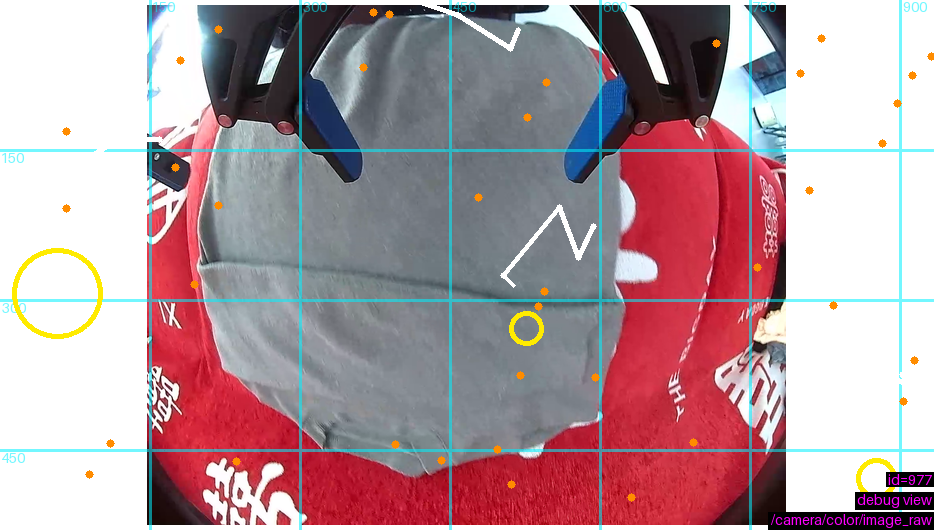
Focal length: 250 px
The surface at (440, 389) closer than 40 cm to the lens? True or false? True.
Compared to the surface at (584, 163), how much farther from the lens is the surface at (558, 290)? My estimate is 9.2 cm.
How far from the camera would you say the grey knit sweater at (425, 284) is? Depth: 16.5 cm.
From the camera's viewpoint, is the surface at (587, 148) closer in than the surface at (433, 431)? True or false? True.
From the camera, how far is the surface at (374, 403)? 18.5 cm from the camera.
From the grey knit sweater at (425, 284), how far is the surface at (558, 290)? Approximately 10.1 cm.
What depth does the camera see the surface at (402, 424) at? Looks like 18.9 cm.
